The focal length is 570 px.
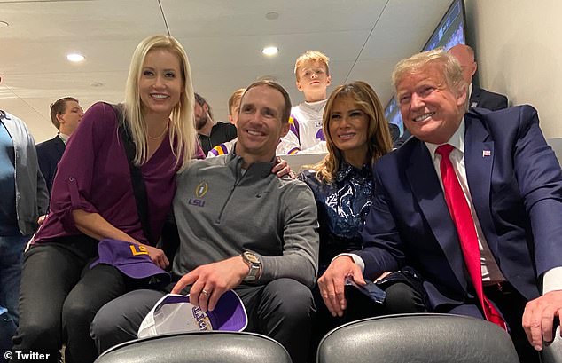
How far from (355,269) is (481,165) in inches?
18.1

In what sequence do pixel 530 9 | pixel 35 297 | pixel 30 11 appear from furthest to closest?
pixel 30 11 → pixel 530 9 → pixel 35 297

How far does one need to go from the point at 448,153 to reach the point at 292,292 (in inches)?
24.8

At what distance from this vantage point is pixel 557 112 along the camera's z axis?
2.79 m

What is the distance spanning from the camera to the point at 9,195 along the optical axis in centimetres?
228

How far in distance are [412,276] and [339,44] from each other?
4.10 m

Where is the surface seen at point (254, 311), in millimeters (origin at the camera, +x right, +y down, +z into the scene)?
(-72, 359, 1584)

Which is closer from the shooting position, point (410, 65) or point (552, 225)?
point (552, 225)

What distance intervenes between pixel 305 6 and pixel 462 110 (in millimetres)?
3104

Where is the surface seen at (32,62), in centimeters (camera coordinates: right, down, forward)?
(-240, -115, 552)

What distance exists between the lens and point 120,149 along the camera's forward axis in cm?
182

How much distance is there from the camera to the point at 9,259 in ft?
7.37

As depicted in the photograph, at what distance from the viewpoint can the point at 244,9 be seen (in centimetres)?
458

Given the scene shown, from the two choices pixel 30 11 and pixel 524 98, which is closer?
pixel 524 98

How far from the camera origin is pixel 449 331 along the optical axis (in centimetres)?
110

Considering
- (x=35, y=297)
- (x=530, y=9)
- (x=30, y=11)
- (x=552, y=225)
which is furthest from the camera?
(x=30, y=11)

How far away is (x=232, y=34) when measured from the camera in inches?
200

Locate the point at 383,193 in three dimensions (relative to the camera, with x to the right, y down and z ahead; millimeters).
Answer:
(315, 35, 1759)

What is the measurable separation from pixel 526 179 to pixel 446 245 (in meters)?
0.27

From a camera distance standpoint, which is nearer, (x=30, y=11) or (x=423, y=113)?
(x=423, y=113)

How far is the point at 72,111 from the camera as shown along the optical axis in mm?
4168

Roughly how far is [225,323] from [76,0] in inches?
142

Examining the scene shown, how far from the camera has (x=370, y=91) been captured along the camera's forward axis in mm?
2082
